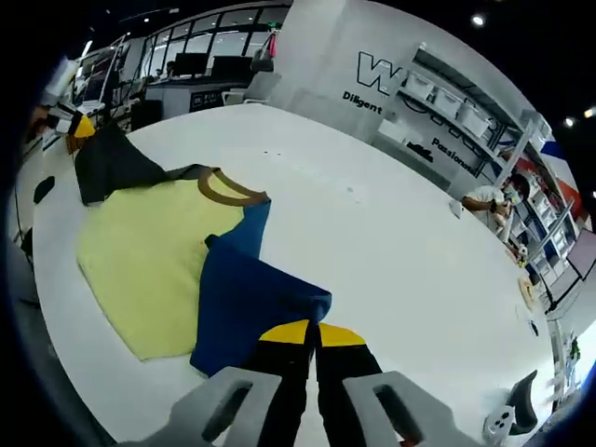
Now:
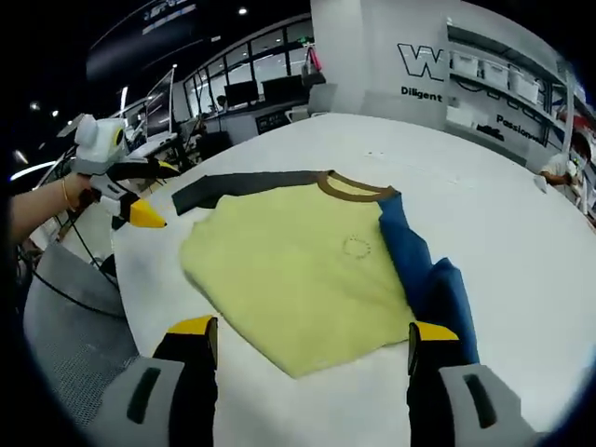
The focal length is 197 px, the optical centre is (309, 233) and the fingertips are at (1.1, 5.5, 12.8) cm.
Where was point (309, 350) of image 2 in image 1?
[151, 339]
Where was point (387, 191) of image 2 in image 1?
[259, 196]
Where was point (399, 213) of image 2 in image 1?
[259, 221]
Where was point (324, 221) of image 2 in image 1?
[188, 221]
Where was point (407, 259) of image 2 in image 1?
[244, 269]
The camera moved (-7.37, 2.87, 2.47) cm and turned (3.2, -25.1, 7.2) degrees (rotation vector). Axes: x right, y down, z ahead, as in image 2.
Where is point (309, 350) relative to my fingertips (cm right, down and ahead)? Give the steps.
Same point in image 1: (151, 339)
Lens distortion: too large to triangulate
Depth by eye: about 14.2 cm
Right of the camera: about 0.0 cm
Down from the camera: about 9.7 cm
Offset = (right, down, depth) - fingertips = (0.0, 9.7, 14.2) - (1.1, 5.5, 12.8) = (-1.1, 4.2, 1.4) cm
Between the fingers? no
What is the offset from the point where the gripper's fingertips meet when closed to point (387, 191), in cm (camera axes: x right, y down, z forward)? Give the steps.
Same point in image 1: (259, 196)
Lens distortion: too large to triangulate
Depth by eye: about 30.0 cm
Right of the camera: about 12.8 cm
Down from the camera: about -6.9 cm
Offset = (right, down, depth) - fingertips = (12.8, -6.9, 30.0) - (1.1, 5.5, 12.8) = (11.7, -12.4, 17.2) cm
Between the fingers? no
